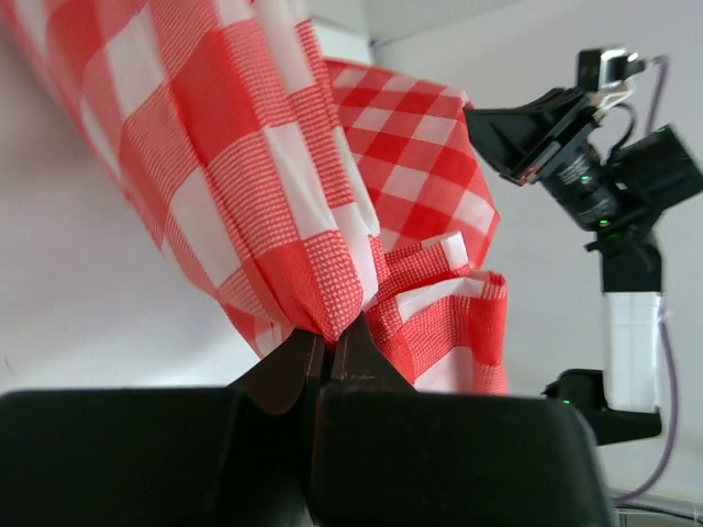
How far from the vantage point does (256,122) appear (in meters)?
0.12

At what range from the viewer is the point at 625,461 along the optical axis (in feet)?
2.69

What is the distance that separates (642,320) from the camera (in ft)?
1.56

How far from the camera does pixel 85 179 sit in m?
0.35

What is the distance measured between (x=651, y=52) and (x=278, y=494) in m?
0.89

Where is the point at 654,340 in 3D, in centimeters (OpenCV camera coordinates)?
(34.2, 8.3, 48.3)

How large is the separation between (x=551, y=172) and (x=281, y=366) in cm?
41.2

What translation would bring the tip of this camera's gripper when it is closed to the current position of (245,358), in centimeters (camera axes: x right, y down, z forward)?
(-11.6, 8.8, 34.6)

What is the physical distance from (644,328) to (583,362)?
467 millimetres

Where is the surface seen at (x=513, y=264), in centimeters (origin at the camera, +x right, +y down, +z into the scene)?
(34.2, -0.7, 91.0)

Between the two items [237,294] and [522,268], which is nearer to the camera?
[237,294]

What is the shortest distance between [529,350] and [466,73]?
600 millimetres

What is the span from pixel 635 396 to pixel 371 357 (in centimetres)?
55.0

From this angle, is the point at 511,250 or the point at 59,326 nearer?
the point at 59,326

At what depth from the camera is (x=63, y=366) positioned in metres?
0.33

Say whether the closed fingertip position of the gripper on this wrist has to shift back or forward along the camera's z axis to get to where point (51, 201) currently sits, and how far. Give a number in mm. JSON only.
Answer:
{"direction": "forward", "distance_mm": 183}

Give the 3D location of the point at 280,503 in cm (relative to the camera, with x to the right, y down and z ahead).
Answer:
(-1.1, 3.7, 6.6)

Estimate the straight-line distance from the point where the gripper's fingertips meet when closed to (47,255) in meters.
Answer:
0.29

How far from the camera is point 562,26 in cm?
74.3

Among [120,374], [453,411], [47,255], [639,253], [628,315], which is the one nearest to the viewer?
[453,411]

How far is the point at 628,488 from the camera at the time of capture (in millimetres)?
828

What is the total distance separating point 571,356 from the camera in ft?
2.98

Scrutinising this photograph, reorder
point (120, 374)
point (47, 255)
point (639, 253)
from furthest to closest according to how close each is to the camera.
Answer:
1. point (639, 253)
2. point (120, 374)
3. point (47, 255)

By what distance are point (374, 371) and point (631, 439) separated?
594 mm

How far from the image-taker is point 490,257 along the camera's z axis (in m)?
0.93

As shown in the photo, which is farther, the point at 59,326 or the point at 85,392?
the point at 59,326

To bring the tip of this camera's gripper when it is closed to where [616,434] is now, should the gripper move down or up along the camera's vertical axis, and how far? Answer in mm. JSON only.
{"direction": "down", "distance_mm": 194}
